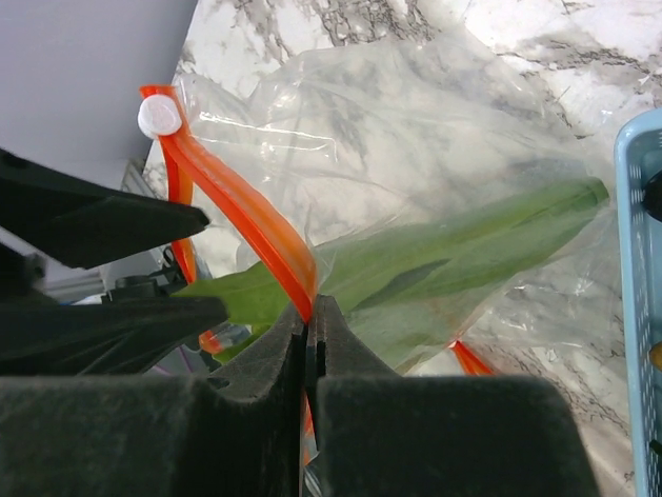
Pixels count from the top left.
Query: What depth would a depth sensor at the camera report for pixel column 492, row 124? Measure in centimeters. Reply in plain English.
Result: The camera is 34.3 cm from pixel column 492, row 124.
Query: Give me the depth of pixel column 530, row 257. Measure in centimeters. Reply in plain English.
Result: I'd estimate 25.6 cm.
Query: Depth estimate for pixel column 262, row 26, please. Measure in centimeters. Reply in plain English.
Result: I'd estimate 49.5 cm.
